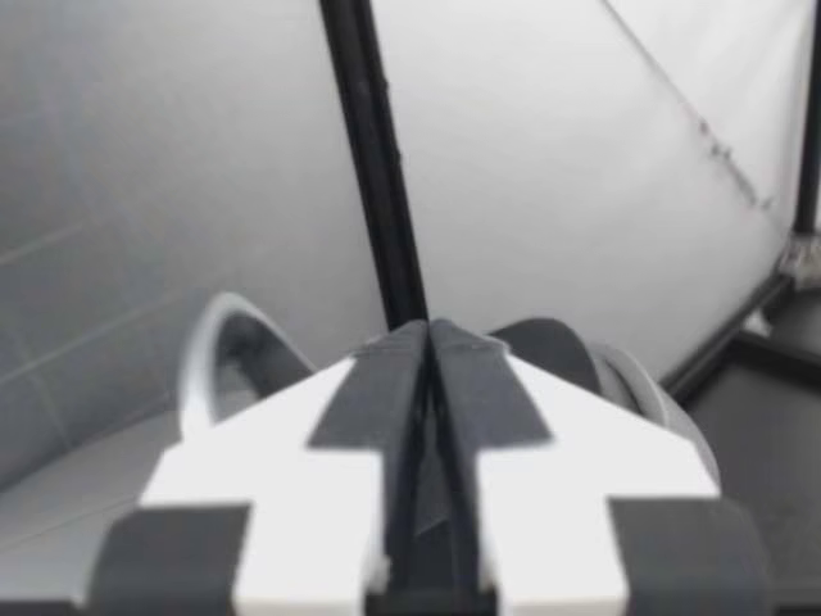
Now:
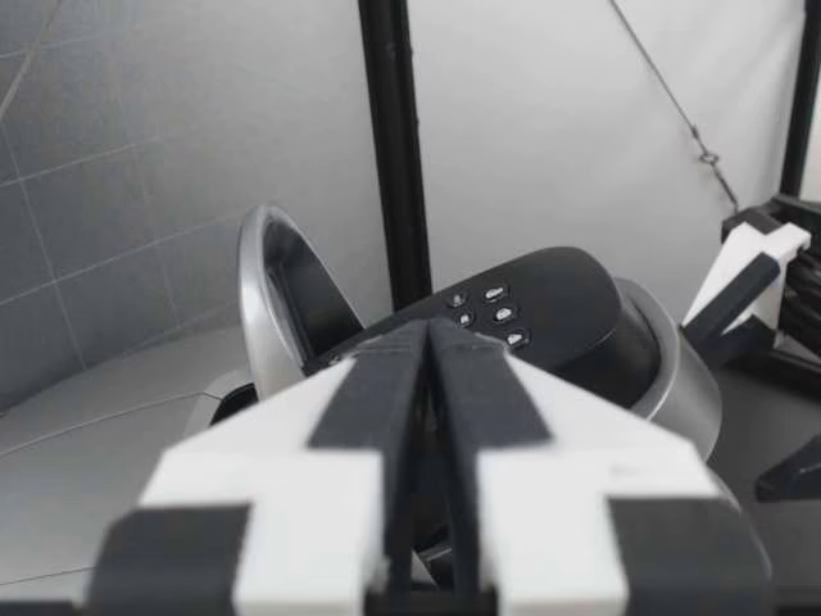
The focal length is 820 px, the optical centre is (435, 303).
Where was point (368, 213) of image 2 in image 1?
[358, 255]
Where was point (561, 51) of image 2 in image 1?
[551, 64]
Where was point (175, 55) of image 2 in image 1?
[133, 122]
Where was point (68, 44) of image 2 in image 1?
[17, 125]
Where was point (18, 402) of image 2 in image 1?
[3, 490]
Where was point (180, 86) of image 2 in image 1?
[142, 152]
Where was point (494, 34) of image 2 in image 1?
[477, 55]
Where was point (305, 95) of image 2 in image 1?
[279, 144]
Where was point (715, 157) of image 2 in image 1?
[728, 148]
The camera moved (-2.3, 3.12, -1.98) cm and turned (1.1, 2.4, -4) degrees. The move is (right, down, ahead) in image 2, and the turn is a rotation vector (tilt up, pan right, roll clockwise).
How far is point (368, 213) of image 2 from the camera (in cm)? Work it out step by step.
Match in image 1: (358, 255)
Lens distortion: small
With the camera's turn undone = (358, 255) rotated by (-1.1, -2.4, 4) degrees = (326, 264)
Parallax in y = 264 - 213 = 51 px
Pixels from centre = 264 - 303 = -39 px
Depth = (focal length × move down - pixels from centre × move ahead) / parallax = (820 × 3.12 - (-39) × (-1.98)) / 51 = (2558.4 - 77.22) / 51 = 2481.18 / 51 = 48.7 cm
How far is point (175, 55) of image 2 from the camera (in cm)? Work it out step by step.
Match in image 1: (133, 122)
Lens distortion: small
With the camera's turn undone = (133, 122) rotated by (-1.1, -2.4, 4) degrees = (108, 114)
Parallax in x = 108 - 175 = -67 px
Pixels from centre = 108 - 435 = -327 px
Depth = (focal length × move right - pixels from centre × move ahead) / parallax = (820 × (-2.3) - (-327) × (-1.98)) / (-67) = (-1886 - 647.46) / (-67) = -2533.46 / (-67) = 37.8 cm
